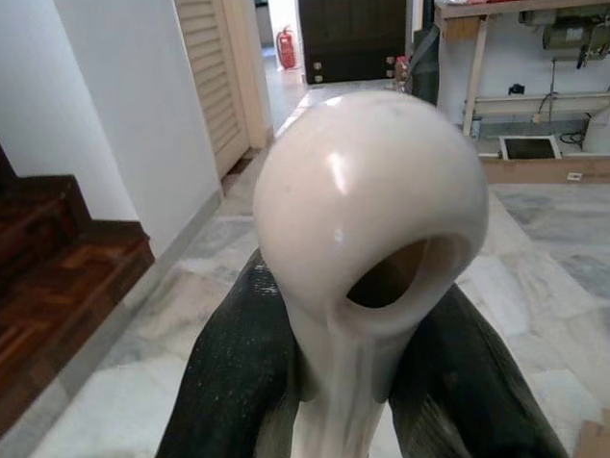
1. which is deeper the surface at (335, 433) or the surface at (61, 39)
That's the surface at (61, 39).
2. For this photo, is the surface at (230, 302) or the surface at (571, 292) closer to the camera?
Going with the surface at (230, 302).
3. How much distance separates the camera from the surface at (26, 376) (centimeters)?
Close to 88.7 cm.
